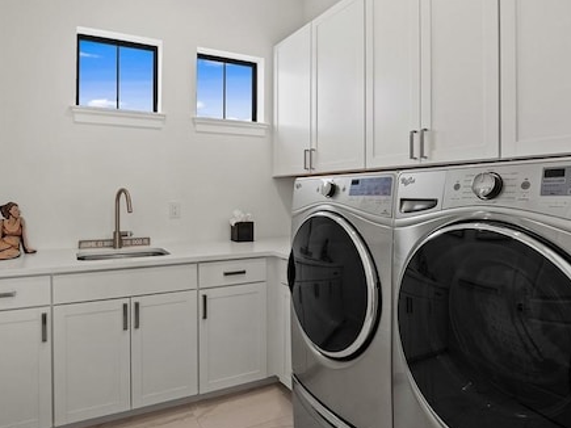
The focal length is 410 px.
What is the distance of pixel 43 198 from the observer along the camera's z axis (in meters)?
2.32

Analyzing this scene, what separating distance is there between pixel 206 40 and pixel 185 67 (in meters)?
0.27

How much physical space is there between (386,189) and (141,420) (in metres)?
1.76

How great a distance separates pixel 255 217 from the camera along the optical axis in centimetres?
309

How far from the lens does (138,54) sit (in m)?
2.68

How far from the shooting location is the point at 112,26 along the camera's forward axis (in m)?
2.48

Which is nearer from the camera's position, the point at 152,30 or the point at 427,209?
the point at 427,209

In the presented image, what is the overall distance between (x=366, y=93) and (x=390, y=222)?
1.00m

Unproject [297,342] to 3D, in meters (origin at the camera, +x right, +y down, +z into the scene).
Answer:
(0.05, 0.58, 1.92)

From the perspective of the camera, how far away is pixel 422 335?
1332 millimetres

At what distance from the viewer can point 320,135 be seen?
2545mm

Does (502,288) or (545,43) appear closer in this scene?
(502,288)

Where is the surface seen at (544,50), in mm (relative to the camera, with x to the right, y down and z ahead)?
(875, -561, 1450)

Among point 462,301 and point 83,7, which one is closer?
point 462,301

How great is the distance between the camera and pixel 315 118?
102 inches

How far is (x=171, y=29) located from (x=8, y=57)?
1021mm

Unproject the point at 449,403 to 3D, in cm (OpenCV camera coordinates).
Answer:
(46, 54, 126)

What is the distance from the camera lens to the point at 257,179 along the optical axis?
308 cm

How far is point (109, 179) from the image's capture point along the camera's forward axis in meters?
2.51

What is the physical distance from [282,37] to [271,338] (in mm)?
2223

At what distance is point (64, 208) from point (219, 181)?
104 cm

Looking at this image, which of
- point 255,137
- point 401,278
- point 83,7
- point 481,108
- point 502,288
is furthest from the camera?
point 255,137

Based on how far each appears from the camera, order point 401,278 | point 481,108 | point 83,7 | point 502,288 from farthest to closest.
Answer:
point 83,7 → point 481,108 → point 401,278 → point 502,288
